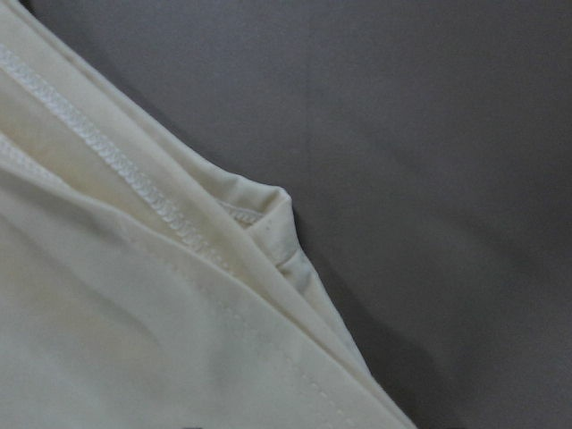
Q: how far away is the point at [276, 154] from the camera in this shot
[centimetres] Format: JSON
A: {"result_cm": 16.0}
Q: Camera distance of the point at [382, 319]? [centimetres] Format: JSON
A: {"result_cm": 15.6}
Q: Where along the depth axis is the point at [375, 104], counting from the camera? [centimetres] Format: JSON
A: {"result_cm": 15.7}
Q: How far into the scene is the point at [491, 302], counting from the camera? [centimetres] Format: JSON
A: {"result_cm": 15.3}
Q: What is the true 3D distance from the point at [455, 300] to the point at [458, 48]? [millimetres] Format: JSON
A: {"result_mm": 95}
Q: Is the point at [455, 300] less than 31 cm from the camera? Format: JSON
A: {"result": true}
